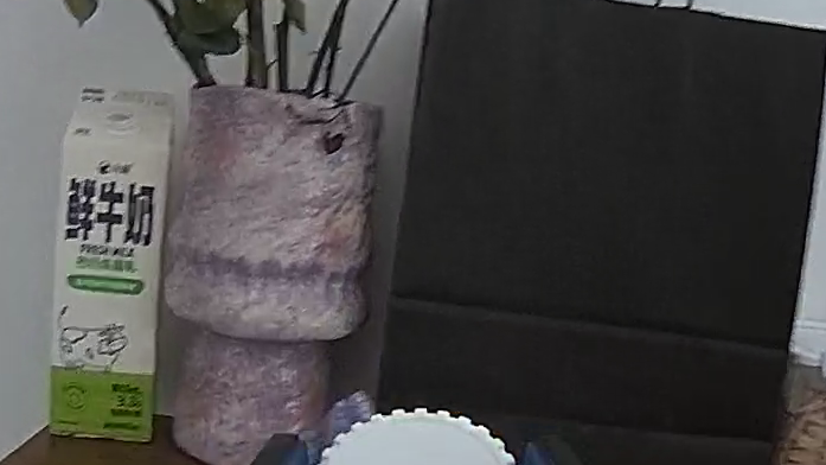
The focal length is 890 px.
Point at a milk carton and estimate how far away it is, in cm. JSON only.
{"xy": [114, 179], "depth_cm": 54.4}
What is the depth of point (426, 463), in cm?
14.4
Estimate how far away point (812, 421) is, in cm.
53.2
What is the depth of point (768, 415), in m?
0.52
